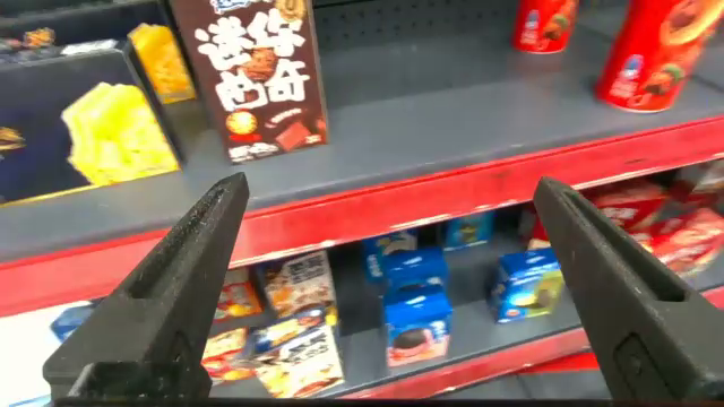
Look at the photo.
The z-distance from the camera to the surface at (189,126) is 14 in.
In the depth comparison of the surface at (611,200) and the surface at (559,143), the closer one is the surface at (559,143).
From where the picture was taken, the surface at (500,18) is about 20 in away.
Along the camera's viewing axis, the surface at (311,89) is 11 in out.
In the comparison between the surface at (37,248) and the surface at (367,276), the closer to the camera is the surface at (37,248).
